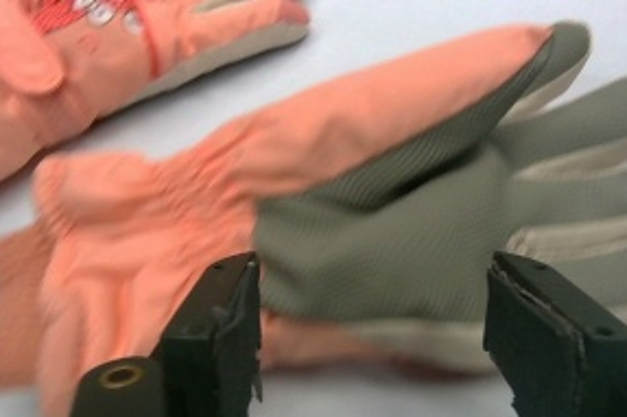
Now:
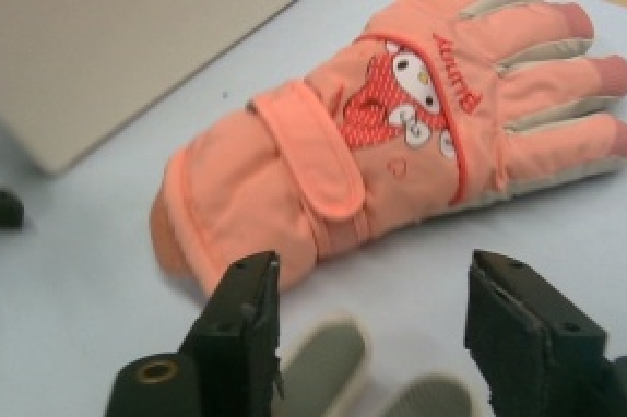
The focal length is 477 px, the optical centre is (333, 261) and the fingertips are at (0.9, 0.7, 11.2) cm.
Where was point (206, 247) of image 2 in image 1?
out of view
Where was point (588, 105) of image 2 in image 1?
out of view
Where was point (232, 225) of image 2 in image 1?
out of view
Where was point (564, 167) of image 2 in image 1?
[241, 33]
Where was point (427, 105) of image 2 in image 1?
out of view
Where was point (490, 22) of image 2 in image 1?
out of view
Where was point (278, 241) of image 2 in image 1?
out of view
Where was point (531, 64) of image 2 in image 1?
out of view
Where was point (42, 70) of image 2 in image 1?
out of view
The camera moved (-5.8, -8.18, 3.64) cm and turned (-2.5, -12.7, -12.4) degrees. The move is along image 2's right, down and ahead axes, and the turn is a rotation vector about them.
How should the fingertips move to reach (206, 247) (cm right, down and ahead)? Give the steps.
Match in image 1: out of view, so can't triangulate
Estimated depth ≈ 17.4 cm
Right of the camera = (x − centre x) × depth / focal length = (206 − 333) × 17.4 / 477 = -4.6 cm
Down from the camera = (y − centre y) × depth / focal length = (247 − 261) × 17.4 / 477 = -0.5 cm
Offset = (right, down, depth) − fingertips = (-4.6, -0.5, 17.4) − (0.9, 0.7, 11.2) = (-5.5, -1.2, 6.2) cm
Between the fingers? no
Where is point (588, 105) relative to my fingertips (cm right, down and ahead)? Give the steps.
Match in image 1: out of view, so can't triangulate
Estimated depth ≈ 20.3 cm
Right of the camera ≈ 11.0 cm
Down from the camera ≈ -6.7 cm
Offset = (right, down, depth) − fingertips = (11.0, -6.7, 20.3) − (0.9, 0.7, 11.2) = (10.1, -7.4, 9.1) cm
Between the fingers? no
